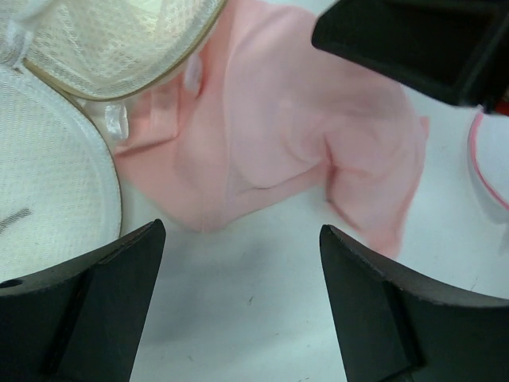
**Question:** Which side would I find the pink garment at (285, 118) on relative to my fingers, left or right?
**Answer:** Right.

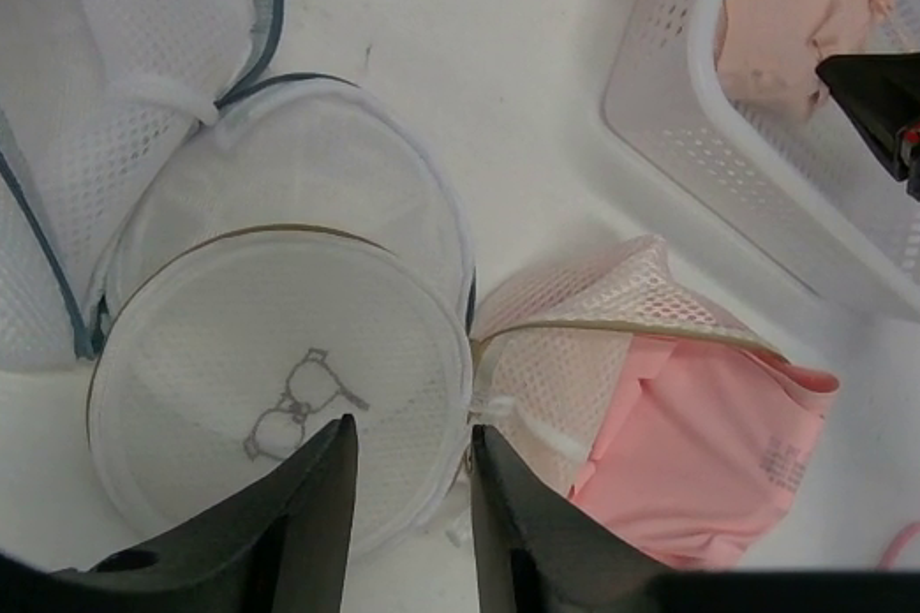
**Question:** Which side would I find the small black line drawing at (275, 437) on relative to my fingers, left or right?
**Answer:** Left.

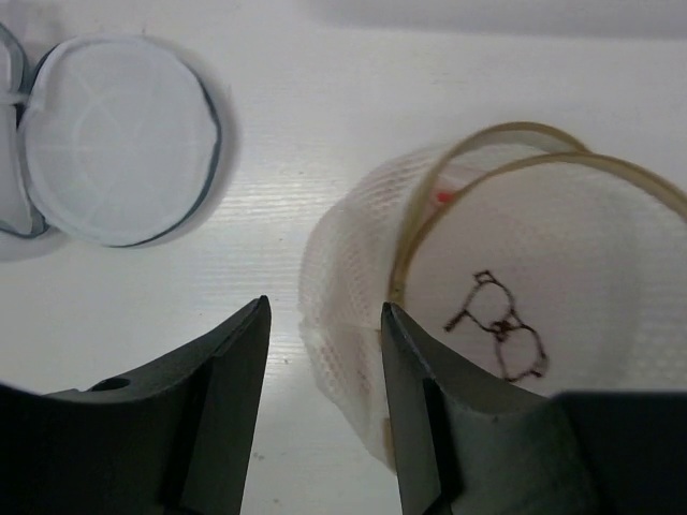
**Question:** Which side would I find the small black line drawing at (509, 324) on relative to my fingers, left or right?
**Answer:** Right.

